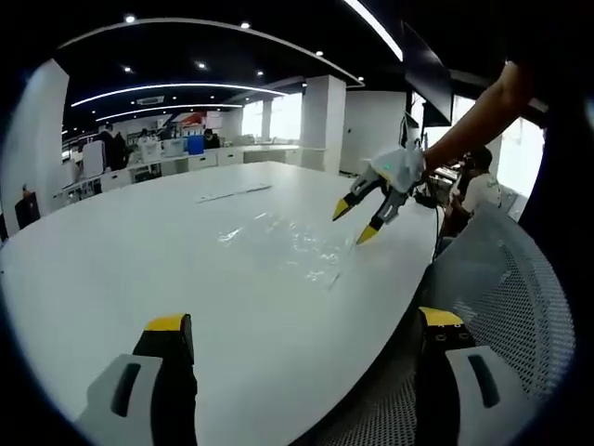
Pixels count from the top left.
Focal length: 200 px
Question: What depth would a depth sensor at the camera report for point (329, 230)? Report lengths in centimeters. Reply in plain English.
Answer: From the lens, point (329, 230) is about 43.7 cm away.

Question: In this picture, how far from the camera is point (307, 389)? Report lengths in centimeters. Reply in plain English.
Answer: The depth at point (307, 389) is 13.3 cm.

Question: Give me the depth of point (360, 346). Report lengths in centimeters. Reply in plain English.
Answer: Point (360, 346) appears at a camera distance of 18.0 cm.

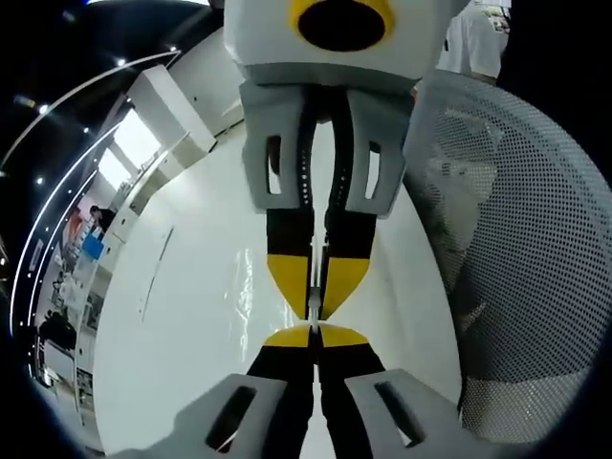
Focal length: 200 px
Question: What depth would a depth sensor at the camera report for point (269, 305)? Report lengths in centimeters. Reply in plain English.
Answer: From the lens, point (269, 305) is about 23.7 cm away.

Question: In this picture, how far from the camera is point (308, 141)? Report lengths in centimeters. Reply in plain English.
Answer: The depth at point (308, 141) is 10.1 cm.

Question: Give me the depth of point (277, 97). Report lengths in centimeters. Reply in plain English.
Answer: Point (277, 97) appears at a camera distance of 8.0 cm.

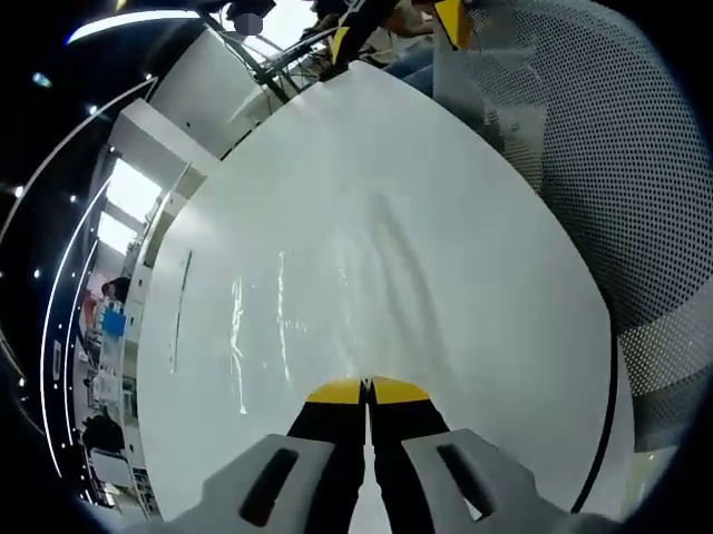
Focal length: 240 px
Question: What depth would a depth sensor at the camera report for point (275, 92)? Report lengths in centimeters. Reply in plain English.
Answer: From the lens, point (275, 92) is about 72.2 cm away.

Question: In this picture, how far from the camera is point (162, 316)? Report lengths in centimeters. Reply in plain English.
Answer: The depth at point (162, 316) is 47.6 cm.

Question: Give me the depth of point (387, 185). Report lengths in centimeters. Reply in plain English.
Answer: Point (387, 185) appears at a camera distance of 22.4 cm.

